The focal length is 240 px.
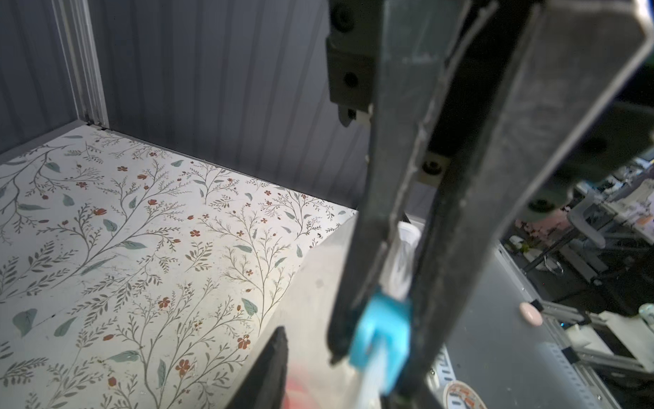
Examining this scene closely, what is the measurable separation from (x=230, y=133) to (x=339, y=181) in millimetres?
320

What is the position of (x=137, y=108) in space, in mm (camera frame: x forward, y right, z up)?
(590, -465, 220)

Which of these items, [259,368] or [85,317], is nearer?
[259,368]

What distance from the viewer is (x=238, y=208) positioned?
53.0 centimetres

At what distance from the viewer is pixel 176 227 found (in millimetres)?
440

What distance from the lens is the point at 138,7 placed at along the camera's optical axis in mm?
475

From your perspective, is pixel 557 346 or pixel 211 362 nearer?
pixel 211 362

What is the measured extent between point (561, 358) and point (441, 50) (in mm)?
833

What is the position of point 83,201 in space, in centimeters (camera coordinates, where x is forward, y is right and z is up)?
(41.3, -41.6, 0.5)

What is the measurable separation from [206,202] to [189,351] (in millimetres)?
275

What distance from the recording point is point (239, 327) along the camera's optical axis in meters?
0.361

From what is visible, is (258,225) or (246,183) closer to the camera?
(258,225)

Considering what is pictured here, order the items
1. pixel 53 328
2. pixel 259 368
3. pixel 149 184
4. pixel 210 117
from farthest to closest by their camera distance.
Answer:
pixel 210 117, pixel 149 184, pixel 53 328, pixel 259 368

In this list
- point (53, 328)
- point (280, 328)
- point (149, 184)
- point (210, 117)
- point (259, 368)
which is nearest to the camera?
point (259, 368)

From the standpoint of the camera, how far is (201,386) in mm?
299

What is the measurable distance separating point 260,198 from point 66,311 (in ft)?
1.141

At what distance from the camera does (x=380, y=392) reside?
0.147 feet

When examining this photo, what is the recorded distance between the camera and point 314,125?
0.611m

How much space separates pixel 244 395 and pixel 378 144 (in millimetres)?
68

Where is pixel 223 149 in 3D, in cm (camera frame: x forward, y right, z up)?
(65.1, -28.1, 14.0)

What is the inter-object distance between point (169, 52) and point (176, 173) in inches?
9.57

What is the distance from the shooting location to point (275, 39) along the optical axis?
1.646 ft

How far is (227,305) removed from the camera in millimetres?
378
